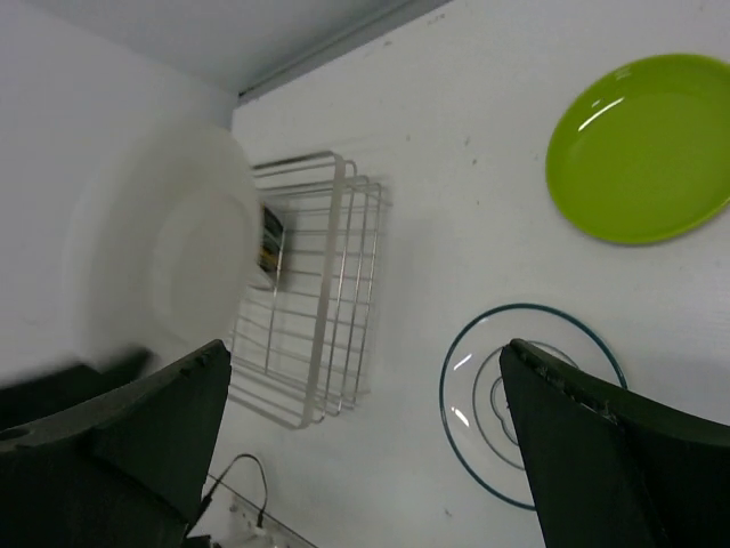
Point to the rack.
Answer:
[314,331]

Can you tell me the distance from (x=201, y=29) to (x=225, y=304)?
2.130 ft

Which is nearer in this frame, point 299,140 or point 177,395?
point 177,395

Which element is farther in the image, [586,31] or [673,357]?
[586,31]

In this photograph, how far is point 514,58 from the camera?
459 mm

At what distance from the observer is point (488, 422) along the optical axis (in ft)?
1.429

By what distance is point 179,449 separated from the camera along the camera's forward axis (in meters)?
0.107

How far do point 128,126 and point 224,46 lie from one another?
23.7cm

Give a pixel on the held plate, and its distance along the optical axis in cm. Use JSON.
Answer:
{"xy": [172, 268], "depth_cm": 27.2}

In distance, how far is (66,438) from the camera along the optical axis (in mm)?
70

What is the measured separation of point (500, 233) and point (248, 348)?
47.8 cm

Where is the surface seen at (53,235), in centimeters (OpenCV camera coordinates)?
(-54.2, -7.1, 75.8)

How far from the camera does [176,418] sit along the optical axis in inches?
4.14

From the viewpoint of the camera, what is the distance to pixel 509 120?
0.457 metres

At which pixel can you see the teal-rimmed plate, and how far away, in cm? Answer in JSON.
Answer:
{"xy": [480, 410], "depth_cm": 44.3}

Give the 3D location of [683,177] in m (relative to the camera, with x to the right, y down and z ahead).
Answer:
(0.238, -0.076, 0.337)

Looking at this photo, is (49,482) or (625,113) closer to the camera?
(49,482)

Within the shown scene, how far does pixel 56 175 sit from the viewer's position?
2.492ft

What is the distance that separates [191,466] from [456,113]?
0.477m

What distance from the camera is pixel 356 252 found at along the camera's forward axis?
1.945 ft

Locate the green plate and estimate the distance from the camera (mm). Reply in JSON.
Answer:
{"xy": [645, 150], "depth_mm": 358}
